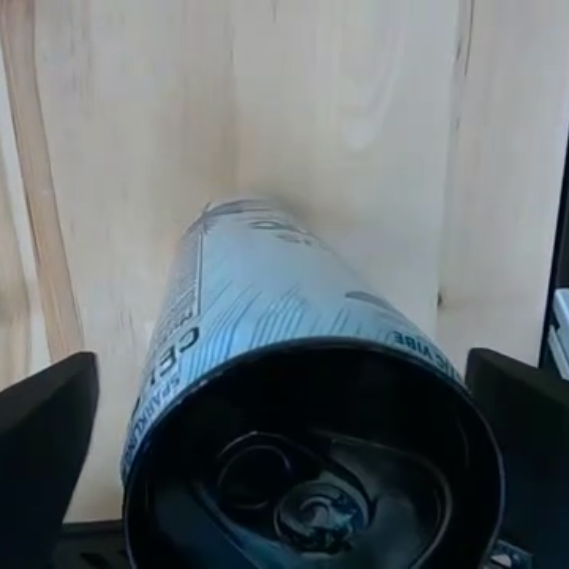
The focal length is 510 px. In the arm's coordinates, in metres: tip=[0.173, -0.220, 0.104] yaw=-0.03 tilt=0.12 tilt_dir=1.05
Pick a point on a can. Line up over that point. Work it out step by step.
Can: pixel (310, 455)
Going straight down, the gripper lands at: (281, 378)
Error right in the picture ≈ -0.001 m
Error up in the picture ≈ 0.004 m
Picture right, in the arm's axes = (cos(yaw), sin(yaw)) = (cos(-0.03), sin(-0.03)) = (1.000, -0.030)
Picture up, in the arm's axes = (-sin(yaw), cos(yaw)) = (0.030, 1.000)
Move = error right × picture right + error up × picture up = -0.001 × (1.000, -0.030) + 0.004 × (0.030, 1.000) = (-0.001, 0.004) m
Target = tip + move = (0.173, -0.220) + (-0.001, 0.004) = (0.172, -0.216) m
Distance to move = √((-0.001)² + 0.004²) = 0.004 m
Lined up before moving (within 0.02 m)? 0.004 < 0.02, so yes
